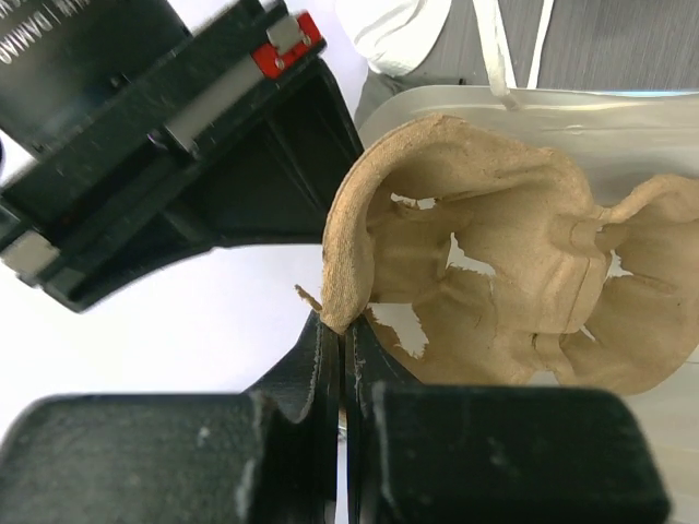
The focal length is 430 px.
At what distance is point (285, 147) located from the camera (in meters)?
0.138

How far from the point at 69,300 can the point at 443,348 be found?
0.134 m

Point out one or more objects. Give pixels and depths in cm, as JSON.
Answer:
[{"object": "brown pulp cup carrier", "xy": [513, 284], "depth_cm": 17.4}]

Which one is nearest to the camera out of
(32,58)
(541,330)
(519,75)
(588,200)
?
(32,58)

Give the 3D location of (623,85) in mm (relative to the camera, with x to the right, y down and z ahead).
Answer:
(247, -162, 384)

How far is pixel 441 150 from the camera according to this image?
12.4 cm

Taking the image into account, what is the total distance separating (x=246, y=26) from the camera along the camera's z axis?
104 mm

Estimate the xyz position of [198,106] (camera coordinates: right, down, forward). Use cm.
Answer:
(-3.7, -3.9, 10.4)

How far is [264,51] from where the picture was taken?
0.357 feet

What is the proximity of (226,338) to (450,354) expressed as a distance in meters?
0.661

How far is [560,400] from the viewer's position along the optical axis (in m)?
0.034

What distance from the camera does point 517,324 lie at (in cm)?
17.6

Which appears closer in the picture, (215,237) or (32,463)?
(32,463)

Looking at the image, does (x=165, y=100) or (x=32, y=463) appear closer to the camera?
(x=32, y=463)

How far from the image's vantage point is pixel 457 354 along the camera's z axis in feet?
0.580

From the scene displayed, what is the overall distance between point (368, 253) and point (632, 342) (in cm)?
13.2

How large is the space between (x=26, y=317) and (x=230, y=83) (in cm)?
68.7

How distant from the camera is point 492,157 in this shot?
0.427ft
